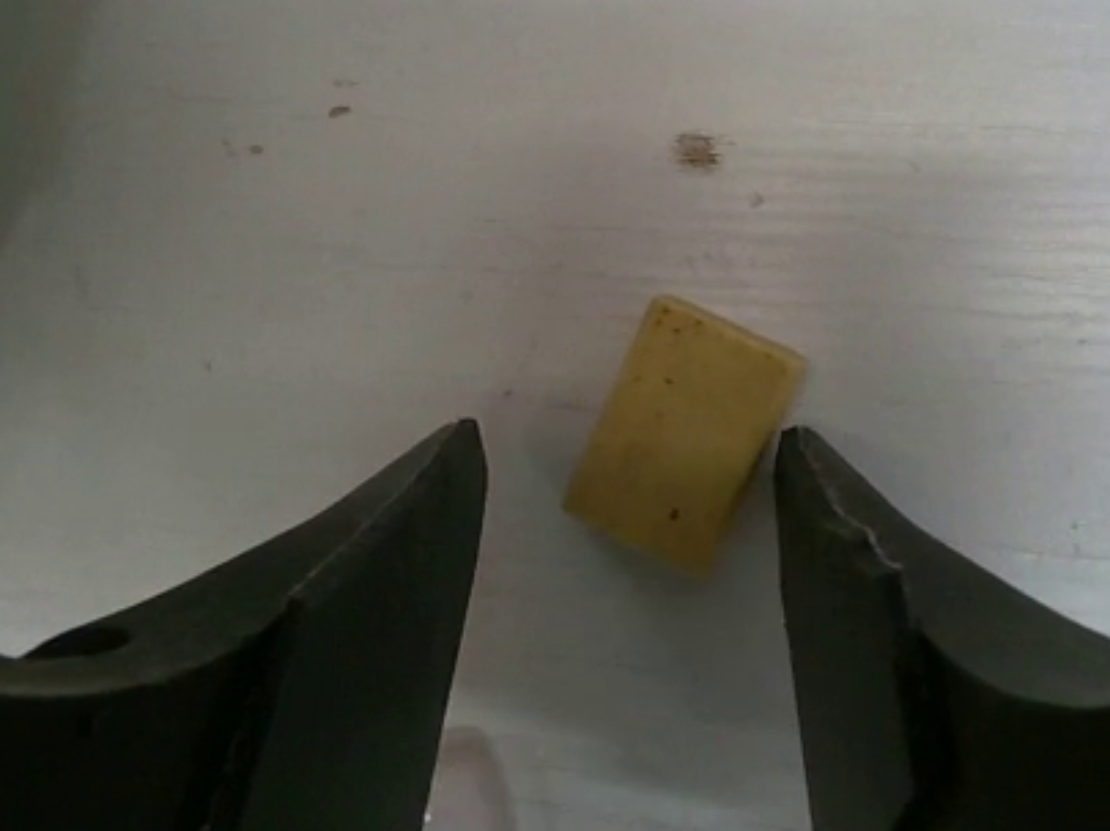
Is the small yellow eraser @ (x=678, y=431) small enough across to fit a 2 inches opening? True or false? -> true
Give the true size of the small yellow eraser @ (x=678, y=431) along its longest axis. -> 1.4 inches
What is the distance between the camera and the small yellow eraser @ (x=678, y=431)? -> 5.9 inches
